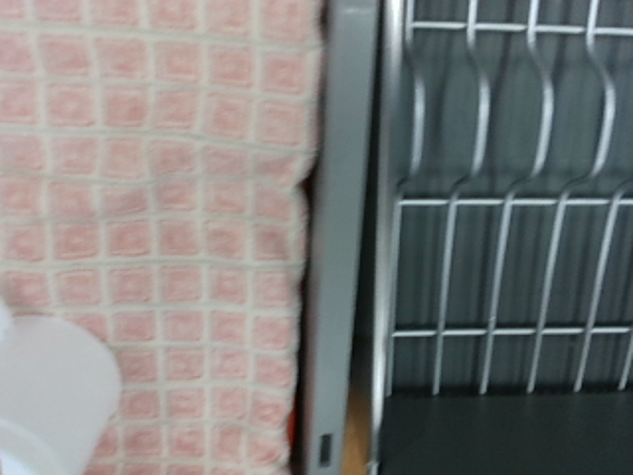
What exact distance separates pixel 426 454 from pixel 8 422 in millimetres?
199

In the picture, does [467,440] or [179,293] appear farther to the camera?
[467,440]

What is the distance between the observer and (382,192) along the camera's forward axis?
25.0 centimetres

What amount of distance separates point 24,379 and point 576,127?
303mm

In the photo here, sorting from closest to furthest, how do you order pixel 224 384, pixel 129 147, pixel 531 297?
pixel 129 147, pixel 224 384, pixel 531 297

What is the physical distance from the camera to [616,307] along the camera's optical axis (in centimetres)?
37.9

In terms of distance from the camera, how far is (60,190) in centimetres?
26.3

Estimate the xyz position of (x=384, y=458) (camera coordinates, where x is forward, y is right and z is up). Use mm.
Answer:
(309, 29, -113)

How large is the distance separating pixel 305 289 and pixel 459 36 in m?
0.16

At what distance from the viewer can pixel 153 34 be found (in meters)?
0.24

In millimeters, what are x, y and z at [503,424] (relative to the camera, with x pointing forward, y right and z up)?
(352, 102, -109)

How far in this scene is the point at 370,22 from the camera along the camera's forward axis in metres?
0.23

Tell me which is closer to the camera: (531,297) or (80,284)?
(80,284)

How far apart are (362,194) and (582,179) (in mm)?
161

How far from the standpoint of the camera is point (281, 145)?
0.26m

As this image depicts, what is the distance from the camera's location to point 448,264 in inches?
14.19

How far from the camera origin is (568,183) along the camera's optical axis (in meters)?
0.35

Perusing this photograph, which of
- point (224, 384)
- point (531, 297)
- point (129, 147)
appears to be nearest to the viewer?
point (129, 147)

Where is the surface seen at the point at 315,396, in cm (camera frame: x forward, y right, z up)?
(28.6, -0.5, -7.6)

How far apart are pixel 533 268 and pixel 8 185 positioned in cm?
28.5

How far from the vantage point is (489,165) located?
34.6 cm

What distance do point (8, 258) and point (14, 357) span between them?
0.04 metres

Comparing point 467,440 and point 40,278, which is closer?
point 40,278
